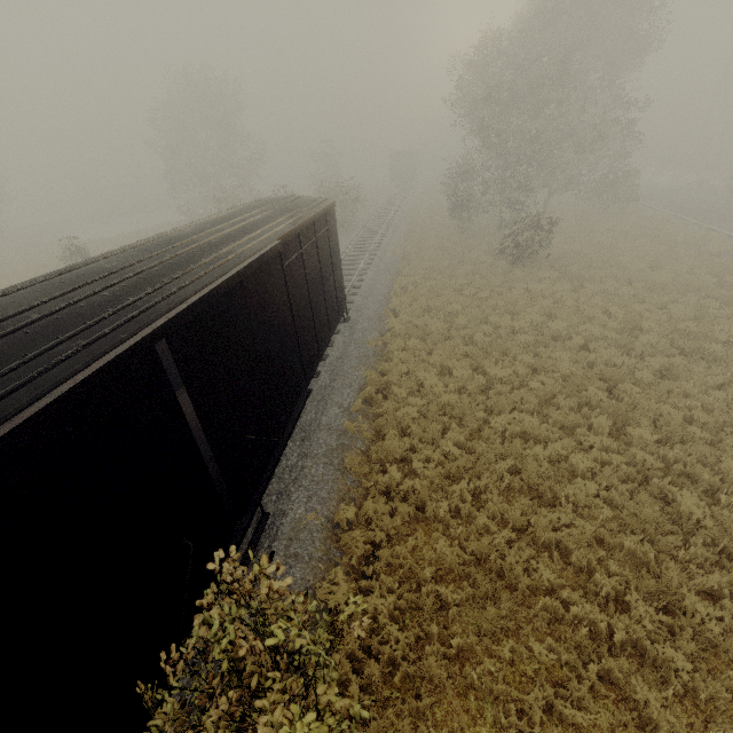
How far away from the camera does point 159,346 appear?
28.7ft

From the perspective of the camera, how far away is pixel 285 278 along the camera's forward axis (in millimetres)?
7695

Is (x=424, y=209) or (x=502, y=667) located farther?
(x=424, y=209)

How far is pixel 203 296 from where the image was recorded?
464 centimetres

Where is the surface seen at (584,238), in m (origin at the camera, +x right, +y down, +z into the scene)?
(13.98, -8.18, 23.48)

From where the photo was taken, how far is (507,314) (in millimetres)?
15477

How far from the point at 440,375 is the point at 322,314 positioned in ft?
15.2

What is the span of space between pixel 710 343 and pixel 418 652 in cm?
1376

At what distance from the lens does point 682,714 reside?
195 inches

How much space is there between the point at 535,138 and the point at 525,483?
22.1 metres

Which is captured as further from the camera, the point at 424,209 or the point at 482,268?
the point at 424,209

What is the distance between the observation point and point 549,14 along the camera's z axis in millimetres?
23078

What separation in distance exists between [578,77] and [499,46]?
5918 mm

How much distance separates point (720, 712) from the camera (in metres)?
4.93

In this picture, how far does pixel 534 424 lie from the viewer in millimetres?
9492

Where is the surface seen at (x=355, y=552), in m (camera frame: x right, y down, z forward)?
(-0.21, 3.56, 7.00)

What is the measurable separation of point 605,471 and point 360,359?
7.70 meters

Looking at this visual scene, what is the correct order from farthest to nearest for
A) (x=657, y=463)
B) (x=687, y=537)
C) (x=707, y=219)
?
(x=707, y=219), (x=657, y=463), (x=687, y=537)

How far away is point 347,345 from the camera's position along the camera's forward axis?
13672 mm

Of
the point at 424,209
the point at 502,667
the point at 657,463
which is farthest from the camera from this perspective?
the point at 424,209

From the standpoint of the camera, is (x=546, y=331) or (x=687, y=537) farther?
(x=546, y=331)
